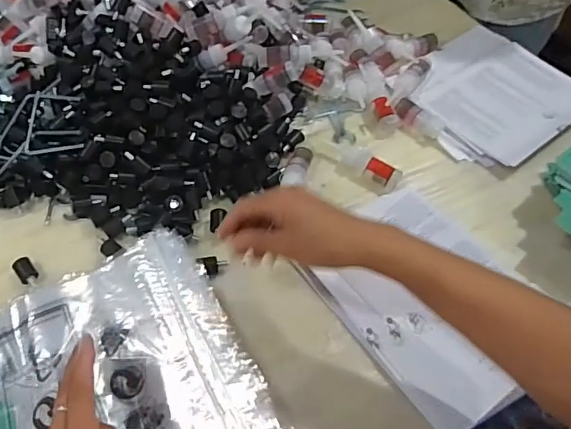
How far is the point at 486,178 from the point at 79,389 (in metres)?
0.519

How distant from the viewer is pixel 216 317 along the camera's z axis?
1.600 ft

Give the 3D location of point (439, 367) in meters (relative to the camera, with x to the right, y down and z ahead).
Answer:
(0.143, 0.144, 0.509)

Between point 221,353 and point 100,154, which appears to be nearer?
point 221,353

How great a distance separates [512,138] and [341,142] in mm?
208

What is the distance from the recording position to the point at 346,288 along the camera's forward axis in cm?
53.6

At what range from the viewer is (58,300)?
19.03 inches

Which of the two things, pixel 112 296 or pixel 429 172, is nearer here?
pixel 112 296

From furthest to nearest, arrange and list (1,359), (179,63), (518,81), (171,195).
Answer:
(518,81), (179,63), (171,195), (1,359)

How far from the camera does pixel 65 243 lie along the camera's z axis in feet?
1.778

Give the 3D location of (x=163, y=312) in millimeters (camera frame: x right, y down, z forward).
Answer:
(-121, 95, 484)

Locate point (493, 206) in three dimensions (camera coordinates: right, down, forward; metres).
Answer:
(0.239, -0.011, 0.629)

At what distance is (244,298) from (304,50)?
342 mm

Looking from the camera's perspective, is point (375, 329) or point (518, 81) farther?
point (518, 81)

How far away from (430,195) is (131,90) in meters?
0.378

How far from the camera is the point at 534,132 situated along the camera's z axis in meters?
0.672

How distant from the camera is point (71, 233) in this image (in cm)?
54.9

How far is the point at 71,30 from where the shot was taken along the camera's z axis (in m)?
0.660

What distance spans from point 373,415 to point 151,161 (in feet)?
1.149

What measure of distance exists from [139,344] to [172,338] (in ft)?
0.109

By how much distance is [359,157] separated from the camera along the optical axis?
62.9 cm

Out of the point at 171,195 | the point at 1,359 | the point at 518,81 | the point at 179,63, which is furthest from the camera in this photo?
the point at 518,81

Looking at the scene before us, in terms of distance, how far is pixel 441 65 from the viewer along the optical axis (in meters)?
0.745
